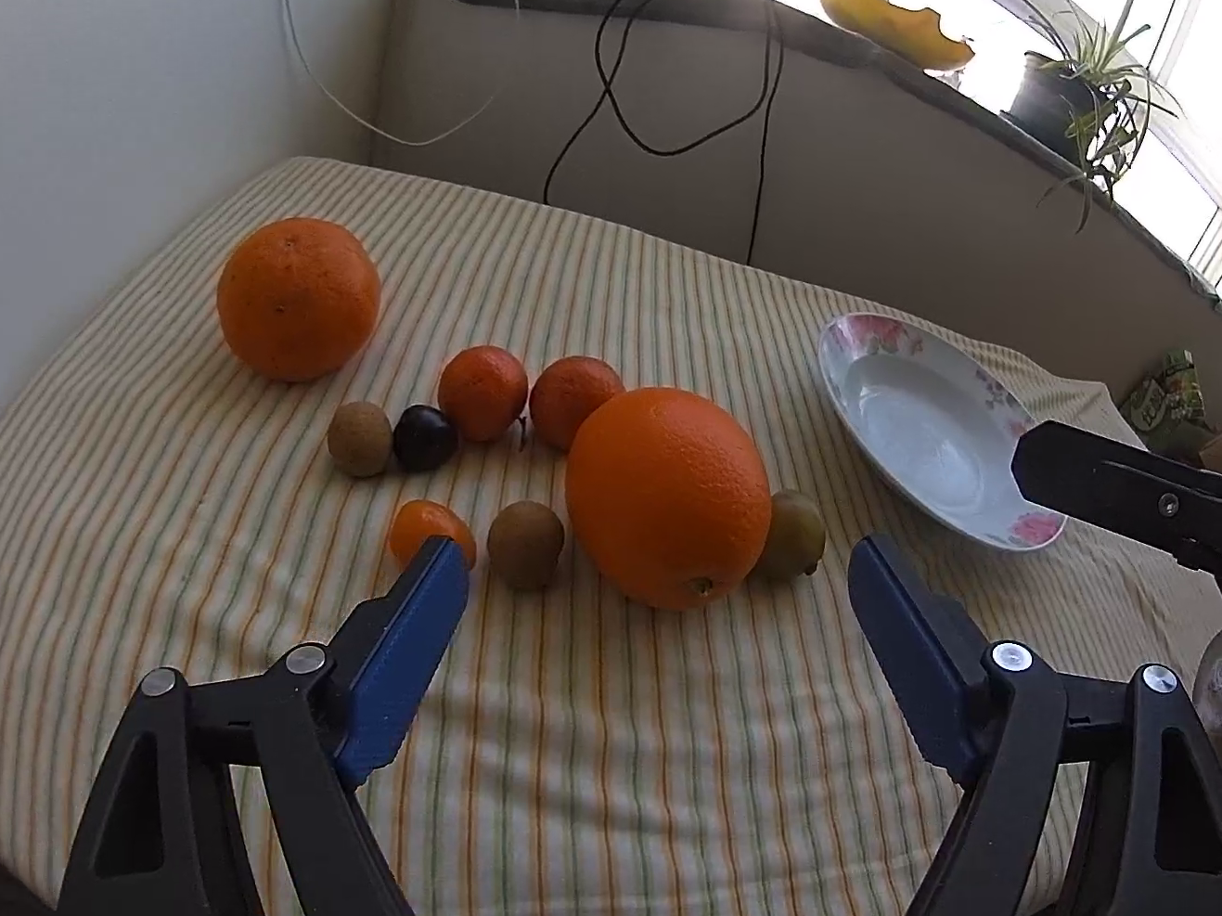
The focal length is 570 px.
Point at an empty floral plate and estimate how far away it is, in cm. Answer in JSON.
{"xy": [935, 425], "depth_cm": 31.4}
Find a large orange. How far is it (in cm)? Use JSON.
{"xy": [667, 496], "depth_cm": 15.2}
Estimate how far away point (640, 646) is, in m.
0.168
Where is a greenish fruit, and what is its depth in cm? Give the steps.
Location: (793, 533)
Endpoints: (784, 582), (805, 495)
Size in pixels = sqrt((805 - 784)^2 + (582 - 495)^2) = 89 px
Physical size ≈ 3.3 cm
Depth = focal length * physical size / size in pixels = 570 * 3.3 / 89 = 21.1 cm
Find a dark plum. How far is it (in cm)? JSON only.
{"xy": [425, 436], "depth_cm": 18.9}
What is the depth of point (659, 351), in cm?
29.2
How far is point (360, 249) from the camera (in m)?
0.209
